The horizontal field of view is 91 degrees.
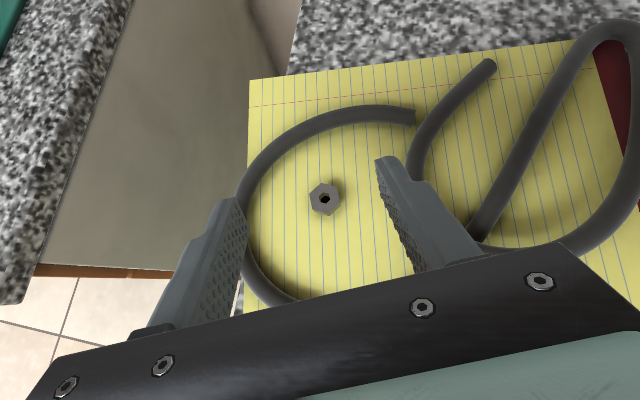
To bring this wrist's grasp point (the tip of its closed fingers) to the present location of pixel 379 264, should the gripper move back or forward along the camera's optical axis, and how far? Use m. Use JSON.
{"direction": "forward", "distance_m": 0.076}

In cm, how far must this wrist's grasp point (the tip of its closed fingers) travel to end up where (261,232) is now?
10.7

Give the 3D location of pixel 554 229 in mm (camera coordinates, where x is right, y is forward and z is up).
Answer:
(160, 217, -20)

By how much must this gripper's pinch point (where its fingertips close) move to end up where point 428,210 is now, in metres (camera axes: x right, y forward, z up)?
(0.040, -0.051, -0.005)

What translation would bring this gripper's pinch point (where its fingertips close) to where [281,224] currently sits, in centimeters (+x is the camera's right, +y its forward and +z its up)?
(-2.5, 9.5, -2.1)

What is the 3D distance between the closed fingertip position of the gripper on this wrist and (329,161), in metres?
0.107

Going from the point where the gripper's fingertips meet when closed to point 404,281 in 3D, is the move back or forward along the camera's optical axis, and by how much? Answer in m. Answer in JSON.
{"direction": "back", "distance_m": 0.089}

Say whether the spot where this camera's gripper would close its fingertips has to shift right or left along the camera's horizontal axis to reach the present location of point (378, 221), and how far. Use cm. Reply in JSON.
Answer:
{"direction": "right", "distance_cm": 4.9}

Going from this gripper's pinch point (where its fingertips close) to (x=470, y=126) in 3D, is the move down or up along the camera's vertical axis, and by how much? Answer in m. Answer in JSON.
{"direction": "up", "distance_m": 0.054}

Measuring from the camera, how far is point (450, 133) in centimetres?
24.5

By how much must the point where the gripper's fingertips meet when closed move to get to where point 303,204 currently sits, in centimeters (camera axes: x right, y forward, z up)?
(-0.8, 9.6, -0.6)

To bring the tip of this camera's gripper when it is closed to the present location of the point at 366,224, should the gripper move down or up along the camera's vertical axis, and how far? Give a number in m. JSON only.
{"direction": "down", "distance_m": 0.020}

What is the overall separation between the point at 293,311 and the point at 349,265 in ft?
0.562

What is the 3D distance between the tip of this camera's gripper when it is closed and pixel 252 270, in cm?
10.2

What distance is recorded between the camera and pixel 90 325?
116.6cm

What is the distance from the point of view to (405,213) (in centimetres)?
10.4

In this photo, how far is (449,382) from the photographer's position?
45 millimetres

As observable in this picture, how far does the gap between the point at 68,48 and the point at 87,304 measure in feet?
3.858

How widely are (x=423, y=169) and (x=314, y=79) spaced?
124 millimetres

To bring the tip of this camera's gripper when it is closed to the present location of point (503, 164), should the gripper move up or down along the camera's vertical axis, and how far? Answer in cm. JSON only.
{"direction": "up", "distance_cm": 2.4}
